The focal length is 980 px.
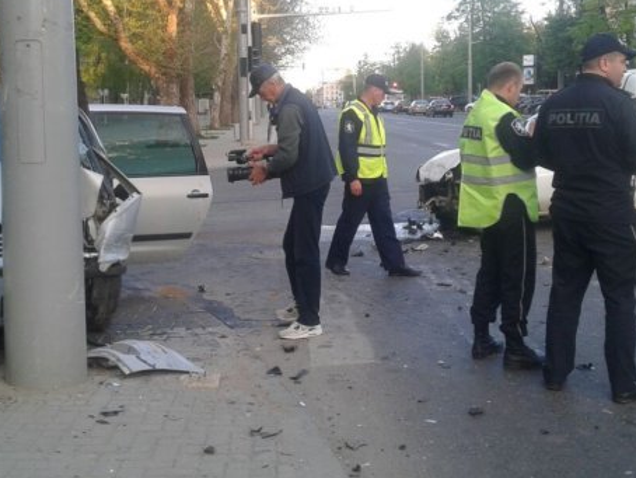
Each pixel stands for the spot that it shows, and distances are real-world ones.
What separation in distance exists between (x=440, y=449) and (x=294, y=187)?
2.36 m

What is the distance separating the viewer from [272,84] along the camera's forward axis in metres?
6.61

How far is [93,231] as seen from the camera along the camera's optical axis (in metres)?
6.60

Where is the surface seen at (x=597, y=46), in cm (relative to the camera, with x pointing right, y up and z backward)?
(151, 103, -524)

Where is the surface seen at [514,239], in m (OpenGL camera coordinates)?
(1.20, 0.00, -5.96)

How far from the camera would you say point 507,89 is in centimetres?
608

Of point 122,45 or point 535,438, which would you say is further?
point 122,45

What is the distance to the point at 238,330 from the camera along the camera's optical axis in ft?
23.3

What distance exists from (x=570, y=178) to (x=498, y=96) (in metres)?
1.03

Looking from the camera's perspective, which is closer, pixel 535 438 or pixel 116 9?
pixel 535 438

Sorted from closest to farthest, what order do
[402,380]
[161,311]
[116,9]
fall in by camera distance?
1. [402,380]
2. [161,311]
3. [116,9]

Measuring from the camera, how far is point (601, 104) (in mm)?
5141

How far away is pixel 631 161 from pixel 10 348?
349 cm

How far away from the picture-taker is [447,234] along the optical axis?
1134cm

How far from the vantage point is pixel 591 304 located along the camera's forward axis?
7656 millimetres

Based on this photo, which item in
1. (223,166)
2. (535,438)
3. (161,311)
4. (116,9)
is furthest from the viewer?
(116,9)

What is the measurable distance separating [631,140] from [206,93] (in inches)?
2298

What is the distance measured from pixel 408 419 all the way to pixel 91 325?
2.63m

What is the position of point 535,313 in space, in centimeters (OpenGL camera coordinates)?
(165, -56, -747)

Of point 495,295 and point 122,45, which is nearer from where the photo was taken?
point 495,295

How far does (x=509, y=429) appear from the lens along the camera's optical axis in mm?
5008

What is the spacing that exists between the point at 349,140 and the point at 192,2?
85.9 feet

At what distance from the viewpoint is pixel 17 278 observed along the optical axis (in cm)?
528
